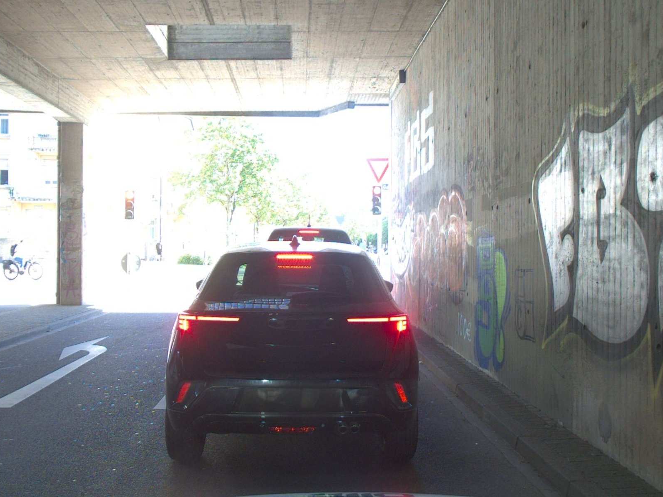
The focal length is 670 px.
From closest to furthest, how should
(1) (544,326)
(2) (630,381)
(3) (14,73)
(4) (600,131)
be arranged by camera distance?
(2) (630,381), (4) (600,131), (1) (544,326), (3) (14,73)

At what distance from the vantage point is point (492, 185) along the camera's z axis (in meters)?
7.68

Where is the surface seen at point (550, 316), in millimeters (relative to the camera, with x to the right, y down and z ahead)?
(1937, 574, 5940)

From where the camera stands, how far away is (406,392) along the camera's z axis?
4.18 meters

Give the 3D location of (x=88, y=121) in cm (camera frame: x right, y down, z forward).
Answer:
(-565, -282, 1546)

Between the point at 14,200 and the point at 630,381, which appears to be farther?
the point at 14,200

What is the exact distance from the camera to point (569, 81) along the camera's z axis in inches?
217

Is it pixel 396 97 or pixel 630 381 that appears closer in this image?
pixel 630 381

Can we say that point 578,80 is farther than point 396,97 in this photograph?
No

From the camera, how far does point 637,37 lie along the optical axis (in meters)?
4.43

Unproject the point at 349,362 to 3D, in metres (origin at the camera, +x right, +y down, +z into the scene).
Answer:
(0.12, 0.70, 4.34)

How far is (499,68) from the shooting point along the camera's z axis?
7418mm

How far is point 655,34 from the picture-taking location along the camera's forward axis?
13.9 ft

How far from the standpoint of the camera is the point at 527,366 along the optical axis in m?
6.54

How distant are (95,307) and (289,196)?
5433 cm

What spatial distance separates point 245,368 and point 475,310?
4743mm

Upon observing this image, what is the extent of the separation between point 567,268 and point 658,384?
1.58 m

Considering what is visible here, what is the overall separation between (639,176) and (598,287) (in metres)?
0.94

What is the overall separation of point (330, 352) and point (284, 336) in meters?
0.31

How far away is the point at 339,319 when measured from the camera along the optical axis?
4288 mm

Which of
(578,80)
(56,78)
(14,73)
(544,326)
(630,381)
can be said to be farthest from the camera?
(56,78)

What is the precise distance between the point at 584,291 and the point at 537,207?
4.04 feet

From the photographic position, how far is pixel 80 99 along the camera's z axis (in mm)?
14964
